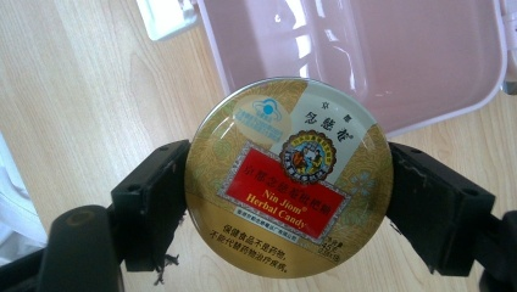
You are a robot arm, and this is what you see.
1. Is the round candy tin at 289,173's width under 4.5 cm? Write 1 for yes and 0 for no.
0
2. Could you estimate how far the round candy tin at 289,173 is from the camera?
about 82 mm
